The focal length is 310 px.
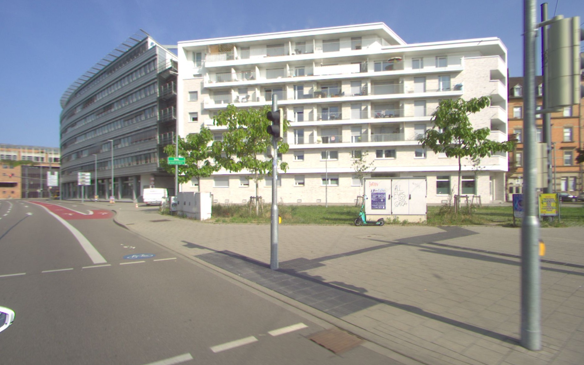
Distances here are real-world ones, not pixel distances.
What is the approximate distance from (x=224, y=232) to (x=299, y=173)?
29.2 metres

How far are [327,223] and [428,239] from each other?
494 centimetres

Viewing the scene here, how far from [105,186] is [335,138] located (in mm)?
47562

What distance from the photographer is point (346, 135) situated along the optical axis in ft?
129

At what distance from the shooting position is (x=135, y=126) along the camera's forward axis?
50.1 metres

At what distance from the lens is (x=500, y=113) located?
120 ft

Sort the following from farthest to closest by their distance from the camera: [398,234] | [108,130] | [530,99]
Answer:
[108,130], [398,234], [530,99]

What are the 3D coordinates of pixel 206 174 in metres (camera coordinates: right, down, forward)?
(-6.14, -0.59, 22.60)

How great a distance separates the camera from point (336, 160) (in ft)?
129

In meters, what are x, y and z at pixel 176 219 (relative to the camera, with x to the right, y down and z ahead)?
(-6.05, 1.89, 16.29)

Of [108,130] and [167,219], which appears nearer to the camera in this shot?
[167,219]

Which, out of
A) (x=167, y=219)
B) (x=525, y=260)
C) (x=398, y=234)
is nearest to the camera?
(x=525, y=260)

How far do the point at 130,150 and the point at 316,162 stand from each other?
103ft

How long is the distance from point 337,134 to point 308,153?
14.4ft

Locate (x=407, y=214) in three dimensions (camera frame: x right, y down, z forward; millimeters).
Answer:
(4854, 1299, 13071)

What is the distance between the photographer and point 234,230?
38.8 feet

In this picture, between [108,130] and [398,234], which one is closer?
[398,234]

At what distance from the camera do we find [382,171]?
38356mm

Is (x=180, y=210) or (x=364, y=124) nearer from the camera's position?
(x=180, y=210)

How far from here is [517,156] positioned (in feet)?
164

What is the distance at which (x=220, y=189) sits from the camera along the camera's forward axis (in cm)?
4256

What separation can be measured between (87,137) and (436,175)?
220 ft

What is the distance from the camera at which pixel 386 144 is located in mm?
37852
